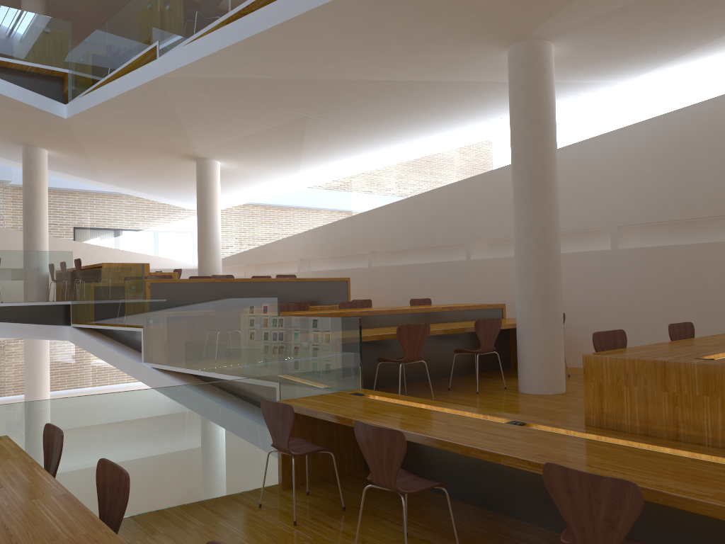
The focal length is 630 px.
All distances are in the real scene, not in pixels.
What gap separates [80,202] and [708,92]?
12608 millimetres

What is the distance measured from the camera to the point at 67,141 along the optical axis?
11049mm

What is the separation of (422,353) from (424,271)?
2.98 meters

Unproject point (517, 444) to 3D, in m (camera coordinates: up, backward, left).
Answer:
(-0.82, -2.99, -0.74)

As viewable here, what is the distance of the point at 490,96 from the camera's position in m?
7.60

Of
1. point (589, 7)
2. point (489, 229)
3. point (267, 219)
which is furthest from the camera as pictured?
point (267, 219)

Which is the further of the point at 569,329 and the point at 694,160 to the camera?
the point at 569,329

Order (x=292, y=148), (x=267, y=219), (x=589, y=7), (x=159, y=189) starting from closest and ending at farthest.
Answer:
1. (x=589, y=7)
2. (x=292, y=148)
3. (x=267, y=219)
4. (x=159, y=189)

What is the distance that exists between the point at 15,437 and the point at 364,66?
4.88 metres

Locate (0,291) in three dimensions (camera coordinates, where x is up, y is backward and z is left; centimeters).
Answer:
(-28, -902, 521)

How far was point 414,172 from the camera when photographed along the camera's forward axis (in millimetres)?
9890

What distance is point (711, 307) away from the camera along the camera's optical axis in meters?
6.33

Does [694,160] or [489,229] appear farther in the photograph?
[489,229]

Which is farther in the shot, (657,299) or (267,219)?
(267,219)

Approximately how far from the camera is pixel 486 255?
8.88 m

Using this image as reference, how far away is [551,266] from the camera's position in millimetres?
5740

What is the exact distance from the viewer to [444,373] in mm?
6917

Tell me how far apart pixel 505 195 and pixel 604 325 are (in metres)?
2.16

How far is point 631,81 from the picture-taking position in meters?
6.98

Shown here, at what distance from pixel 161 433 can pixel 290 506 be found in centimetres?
94

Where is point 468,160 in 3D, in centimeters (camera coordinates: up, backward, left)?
(160, -901, -152)

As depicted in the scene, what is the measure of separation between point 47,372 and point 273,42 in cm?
865

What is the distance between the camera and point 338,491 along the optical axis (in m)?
4.25
